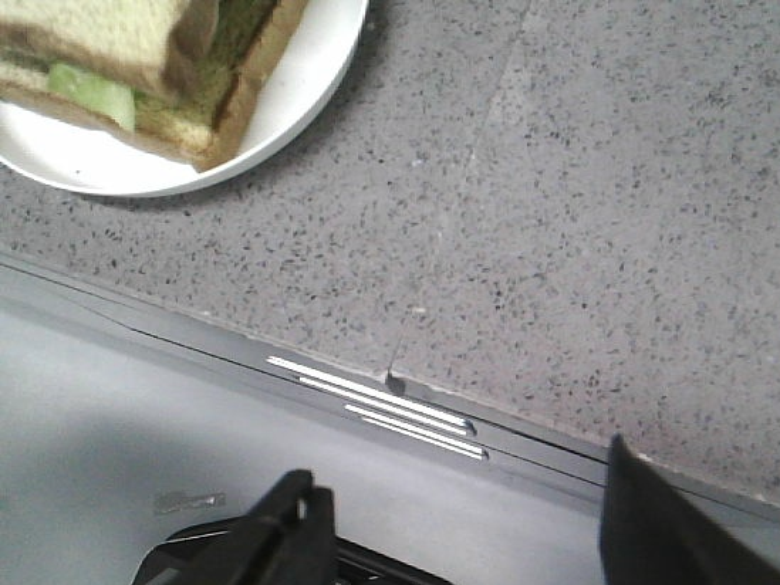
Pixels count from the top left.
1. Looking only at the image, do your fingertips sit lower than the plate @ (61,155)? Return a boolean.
true
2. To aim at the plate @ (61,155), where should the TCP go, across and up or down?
left: 165 mm and up: 34 mm
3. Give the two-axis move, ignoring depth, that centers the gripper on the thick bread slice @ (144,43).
left: 107 mm and up: 76 mm
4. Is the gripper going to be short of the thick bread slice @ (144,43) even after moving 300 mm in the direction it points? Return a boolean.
false
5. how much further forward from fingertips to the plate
around 198 mm
